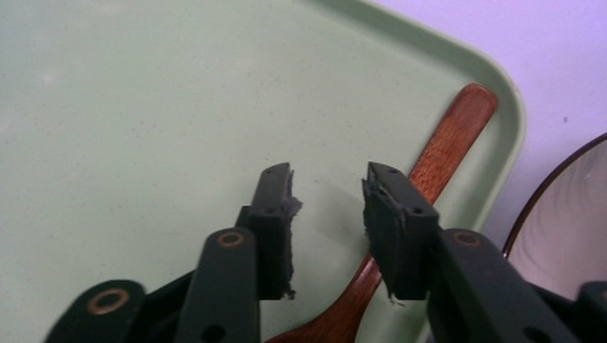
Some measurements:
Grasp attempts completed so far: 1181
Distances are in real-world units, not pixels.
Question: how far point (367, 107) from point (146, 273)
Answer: 11.6 cm

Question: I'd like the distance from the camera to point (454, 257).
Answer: 6.1 cm

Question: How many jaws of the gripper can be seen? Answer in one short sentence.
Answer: Two gripper jaws can be seen.

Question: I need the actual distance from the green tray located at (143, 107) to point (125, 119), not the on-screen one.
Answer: 1.0 cm

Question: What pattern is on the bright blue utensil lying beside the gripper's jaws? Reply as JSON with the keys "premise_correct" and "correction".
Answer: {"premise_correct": false, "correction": "The utensil is reddish-brown with a wood-like grain, not bright blue."}

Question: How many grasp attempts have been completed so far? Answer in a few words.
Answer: 1181 grasp attempts

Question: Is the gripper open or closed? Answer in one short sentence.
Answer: The gripper is open.

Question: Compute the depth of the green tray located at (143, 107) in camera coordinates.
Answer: 14.7 cm

